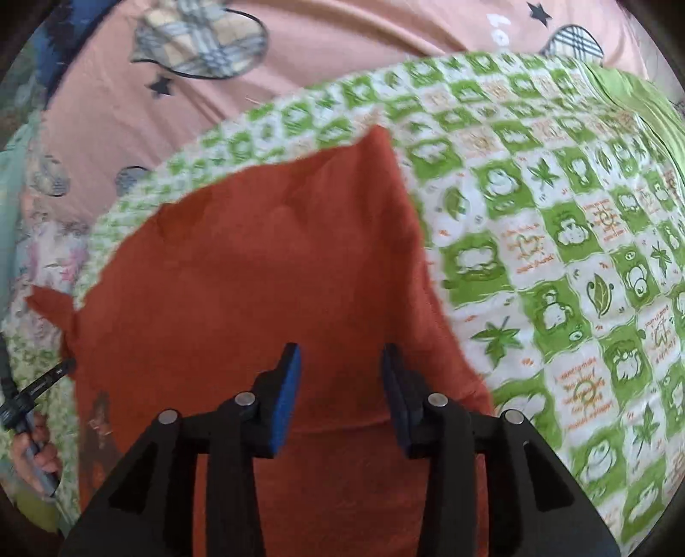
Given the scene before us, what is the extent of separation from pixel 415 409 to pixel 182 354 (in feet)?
0.705

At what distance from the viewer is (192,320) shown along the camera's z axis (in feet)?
0.724

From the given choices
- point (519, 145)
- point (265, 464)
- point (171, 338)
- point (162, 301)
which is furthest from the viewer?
point (162, 301)

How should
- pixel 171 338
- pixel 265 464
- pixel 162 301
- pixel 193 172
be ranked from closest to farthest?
pixel 265 464
pixel 171 338
pixel 162 301
pixel 193 172

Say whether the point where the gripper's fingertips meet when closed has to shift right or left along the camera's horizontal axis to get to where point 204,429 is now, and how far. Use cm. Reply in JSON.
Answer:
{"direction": "left", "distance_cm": 4.4}

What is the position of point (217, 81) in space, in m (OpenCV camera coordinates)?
(-0.167, -0.275, 0.253)

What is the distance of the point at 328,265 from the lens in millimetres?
191

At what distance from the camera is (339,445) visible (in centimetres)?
12.8

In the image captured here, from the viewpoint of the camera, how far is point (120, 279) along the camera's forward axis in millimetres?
301

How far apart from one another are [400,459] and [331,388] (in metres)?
0.058

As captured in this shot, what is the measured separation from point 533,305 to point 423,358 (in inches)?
2.92

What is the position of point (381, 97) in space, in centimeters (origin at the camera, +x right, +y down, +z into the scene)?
(4.9, -21.5, 25.0)

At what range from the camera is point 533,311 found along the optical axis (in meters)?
0.122

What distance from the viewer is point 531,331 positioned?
117 millimetres

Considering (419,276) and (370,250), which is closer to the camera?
(419,276)

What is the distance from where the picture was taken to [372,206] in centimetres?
18.7

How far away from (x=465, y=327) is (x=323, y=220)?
132mm

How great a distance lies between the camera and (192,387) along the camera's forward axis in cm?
18.5

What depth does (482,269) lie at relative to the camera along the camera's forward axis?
149mm

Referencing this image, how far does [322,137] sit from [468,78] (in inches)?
7.80

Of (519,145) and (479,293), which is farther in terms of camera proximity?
(519,145)

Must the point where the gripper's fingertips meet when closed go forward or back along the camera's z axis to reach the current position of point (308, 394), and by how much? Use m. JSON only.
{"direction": "forward", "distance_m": 0.023}

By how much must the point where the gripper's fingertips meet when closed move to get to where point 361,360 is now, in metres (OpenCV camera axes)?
(0.012, 0.009, 0.019)

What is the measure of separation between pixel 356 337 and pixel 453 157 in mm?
160

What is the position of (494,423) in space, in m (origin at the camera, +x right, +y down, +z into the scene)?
(0.052, 0.048, 0.068)

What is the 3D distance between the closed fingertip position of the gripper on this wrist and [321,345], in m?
0.038
